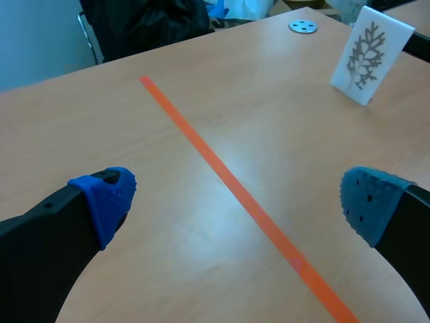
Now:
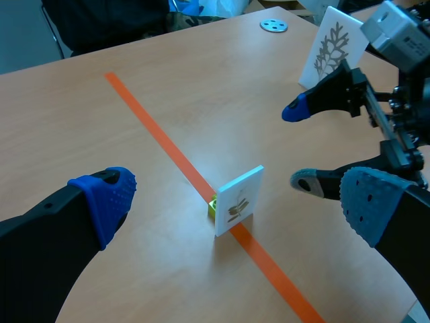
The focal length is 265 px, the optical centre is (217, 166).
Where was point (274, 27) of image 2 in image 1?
[303, 29]
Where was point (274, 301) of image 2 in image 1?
[309, 301]
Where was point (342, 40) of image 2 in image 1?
[378, 40]
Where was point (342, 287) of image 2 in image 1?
[379, 291]
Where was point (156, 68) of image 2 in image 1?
[187, 72]
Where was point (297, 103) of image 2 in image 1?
moved
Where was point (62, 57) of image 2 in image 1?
[96, 63]
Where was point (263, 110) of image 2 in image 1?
[294, 112]
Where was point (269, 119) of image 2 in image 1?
[300, 120]
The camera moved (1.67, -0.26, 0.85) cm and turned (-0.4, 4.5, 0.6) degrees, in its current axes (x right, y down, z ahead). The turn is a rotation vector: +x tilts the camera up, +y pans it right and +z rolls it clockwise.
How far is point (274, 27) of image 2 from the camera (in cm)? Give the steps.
In image 1: (303, 29)
Lens distortion: small
Corrected for the turn = (303, 29) rotated by (0.4, -4.5, -0.6) degrees = (279, 29)
Parallax in x = 279 - 274 = 5 px, too small to triangulate
Estimated depth: about 69.1 cm
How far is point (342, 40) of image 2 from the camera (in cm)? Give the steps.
In image 1: (378, 40)
Lens distortion: small
Corrected for the turn = (378, 40) rotated by (0.4, -4.5, -0.6) degrees = (350, 42)
Parallax in x = 350 - 342 = 8 px, too small to triangulate
Estimated depth: about 44.6 cm
